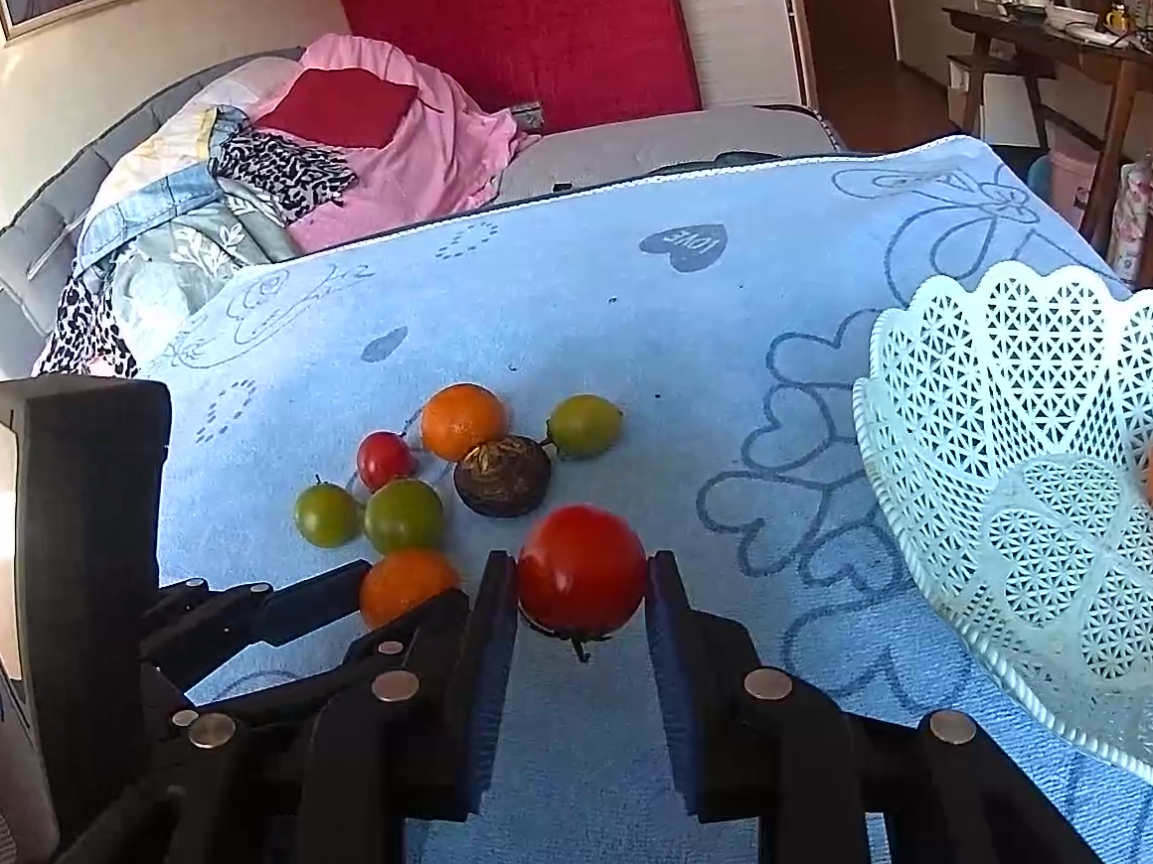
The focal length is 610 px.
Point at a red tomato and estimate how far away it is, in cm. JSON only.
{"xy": [579, 567], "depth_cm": 11.3}
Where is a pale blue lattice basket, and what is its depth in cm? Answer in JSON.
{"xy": [1010, 406], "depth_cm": 19.9}
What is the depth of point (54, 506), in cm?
7.0
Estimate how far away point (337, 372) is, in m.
0.386
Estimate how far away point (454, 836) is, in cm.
15.6
